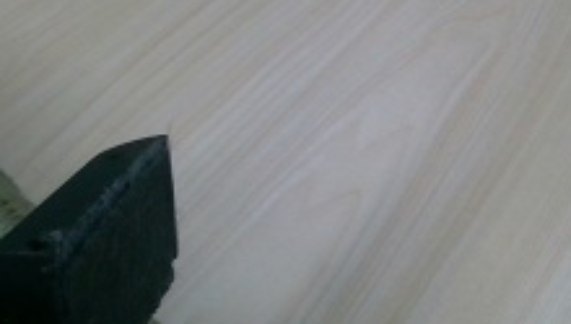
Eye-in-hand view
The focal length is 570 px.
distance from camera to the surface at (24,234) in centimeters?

7.1

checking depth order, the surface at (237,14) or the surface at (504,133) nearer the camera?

surface at (504,133)

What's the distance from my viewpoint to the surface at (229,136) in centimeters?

27.3

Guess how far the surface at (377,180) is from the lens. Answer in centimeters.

25.6

